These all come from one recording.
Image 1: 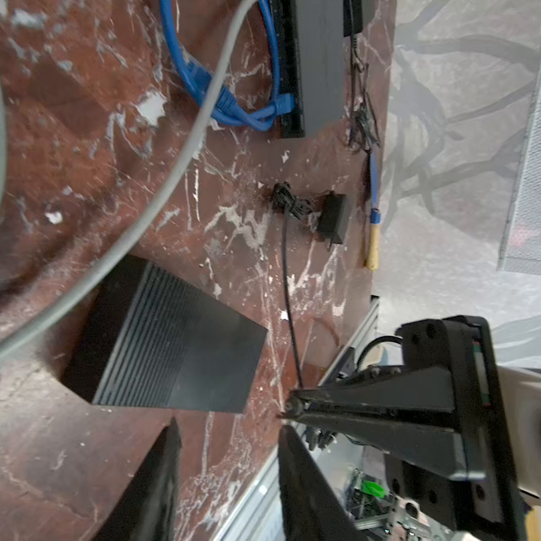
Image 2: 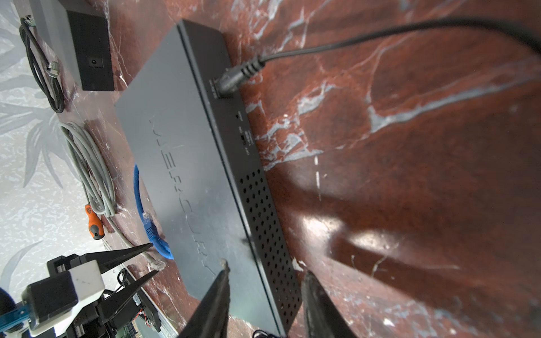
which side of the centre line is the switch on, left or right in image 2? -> left
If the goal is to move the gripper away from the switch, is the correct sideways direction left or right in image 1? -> right
